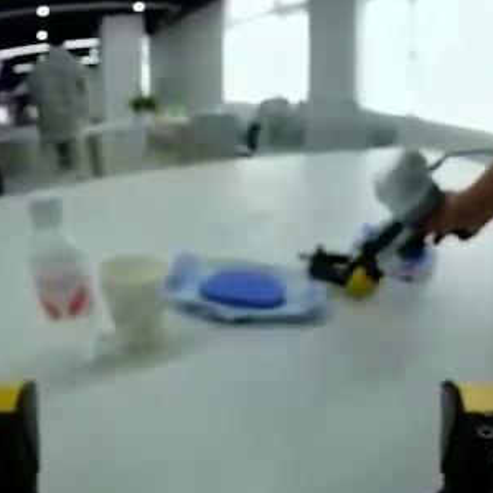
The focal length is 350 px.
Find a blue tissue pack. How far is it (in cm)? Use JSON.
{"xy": [230, 291], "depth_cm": 43.9}
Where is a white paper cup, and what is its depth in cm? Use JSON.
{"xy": [131, 277], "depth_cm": 33.6}
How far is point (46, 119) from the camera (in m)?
2.356
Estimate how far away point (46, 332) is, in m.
0.370
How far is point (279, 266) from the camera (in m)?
0.498
